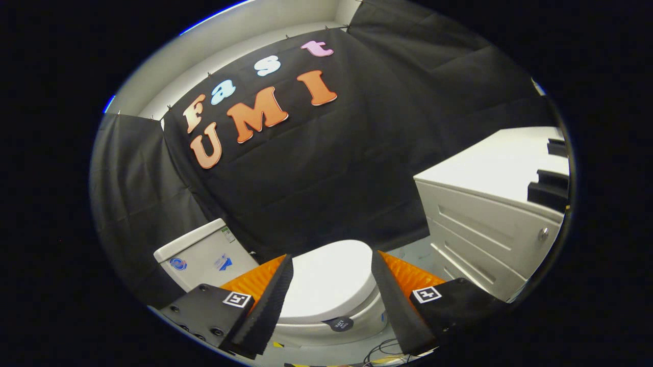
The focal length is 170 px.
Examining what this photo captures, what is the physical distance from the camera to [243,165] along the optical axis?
103.9cm

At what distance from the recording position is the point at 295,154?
1.009 meters

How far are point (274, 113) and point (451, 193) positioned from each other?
1092mm

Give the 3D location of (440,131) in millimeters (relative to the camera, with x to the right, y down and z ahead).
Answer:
(679, -426, 818)

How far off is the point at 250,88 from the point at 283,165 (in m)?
0.757

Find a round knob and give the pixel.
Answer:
(543, 233)

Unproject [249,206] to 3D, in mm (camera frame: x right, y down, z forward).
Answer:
(-601, 134, 1112)

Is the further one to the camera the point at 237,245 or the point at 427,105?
the point at 427,105

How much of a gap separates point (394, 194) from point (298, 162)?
0.655 meters

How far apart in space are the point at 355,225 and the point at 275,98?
1134 millimetres

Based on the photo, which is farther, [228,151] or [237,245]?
[228,151]

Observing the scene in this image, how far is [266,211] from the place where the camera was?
1.118 m

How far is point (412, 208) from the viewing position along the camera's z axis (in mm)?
1046

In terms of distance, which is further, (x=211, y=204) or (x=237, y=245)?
(x=211, y=204)

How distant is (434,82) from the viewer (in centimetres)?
63.6

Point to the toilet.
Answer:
(326, 326)

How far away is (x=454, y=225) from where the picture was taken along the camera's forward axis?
288 mm

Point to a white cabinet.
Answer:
[490,214]

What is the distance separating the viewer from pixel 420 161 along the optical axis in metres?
0.963

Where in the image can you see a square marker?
(427, 294)

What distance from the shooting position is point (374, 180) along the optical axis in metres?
1.017
